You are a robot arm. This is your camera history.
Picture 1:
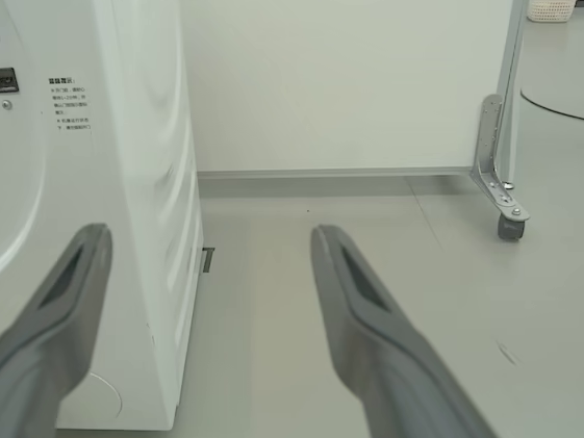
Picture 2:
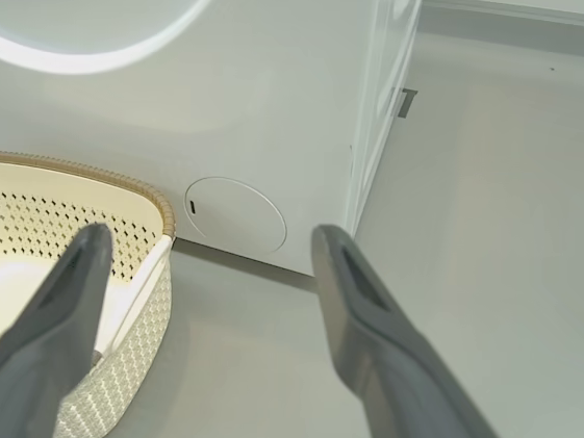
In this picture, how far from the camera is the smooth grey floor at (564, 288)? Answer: Roughly 0.604m.
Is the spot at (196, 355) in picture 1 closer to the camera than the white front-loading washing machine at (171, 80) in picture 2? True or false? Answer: False.
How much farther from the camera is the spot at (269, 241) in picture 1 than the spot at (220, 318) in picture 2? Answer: 0.509m.
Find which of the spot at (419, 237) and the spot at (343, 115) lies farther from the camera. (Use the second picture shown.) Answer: The spot at (419, 237).
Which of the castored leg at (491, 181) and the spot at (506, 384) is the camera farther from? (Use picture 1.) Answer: The castored leg at (491, 181).
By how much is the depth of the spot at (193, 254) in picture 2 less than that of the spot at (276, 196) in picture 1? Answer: 0.610m.
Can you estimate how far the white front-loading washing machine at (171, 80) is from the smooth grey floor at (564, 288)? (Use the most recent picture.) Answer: Roughly 0.467m.
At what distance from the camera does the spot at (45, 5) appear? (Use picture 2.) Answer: Roughly 0.436m.
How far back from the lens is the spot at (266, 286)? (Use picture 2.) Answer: Roughly 0.576m.
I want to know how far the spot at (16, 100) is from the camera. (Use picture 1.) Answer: Roughly 0.413m.
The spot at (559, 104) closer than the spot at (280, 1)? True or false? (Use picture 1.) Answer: False.
